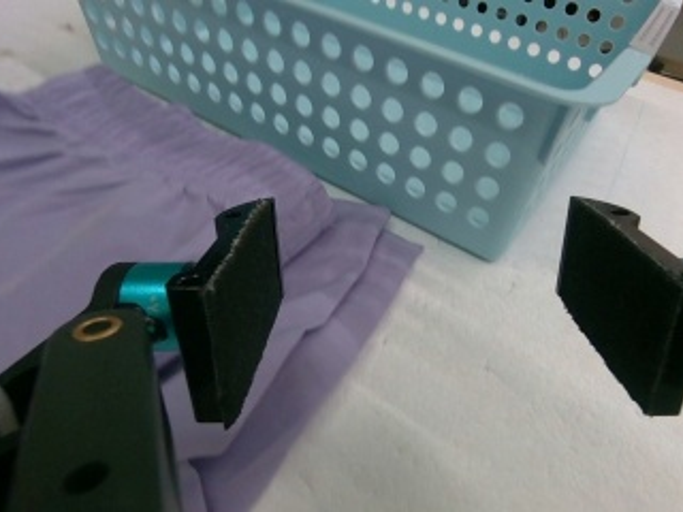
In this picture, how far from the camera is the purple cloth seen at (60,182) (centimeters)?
20.1 cm

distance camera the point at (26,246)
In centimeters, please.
18.5 cm

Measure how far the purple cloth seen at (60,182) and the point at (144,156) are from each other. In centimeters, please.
3.4 cm

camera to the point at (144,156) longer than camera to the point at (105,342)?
Yep

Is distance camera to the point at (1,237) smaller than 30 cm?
Yep

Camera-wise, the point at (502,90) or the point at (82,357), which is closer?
The point at (82,357)

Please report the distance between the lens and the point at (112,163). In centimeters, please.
20.4 cm

